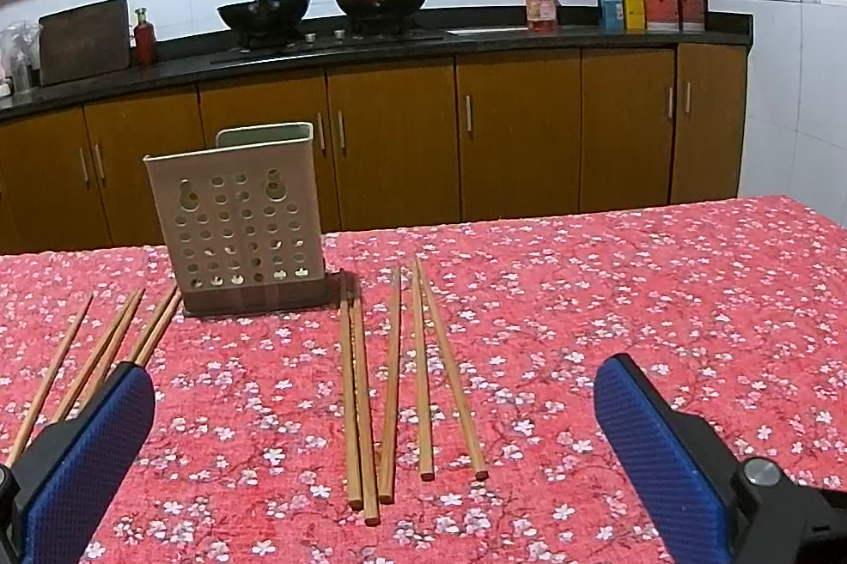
teleop here, will the pale perforated utensil holder at (235, 205) fit between the pads at 30cm open? Write 1 for yes and 0 for no.
=> 1
If you measured straight from the pale perforated utensil holder at (235, 205) to the wooden chopstick at (39, 398) with a ruler, what would you get?
=> 21.8cm
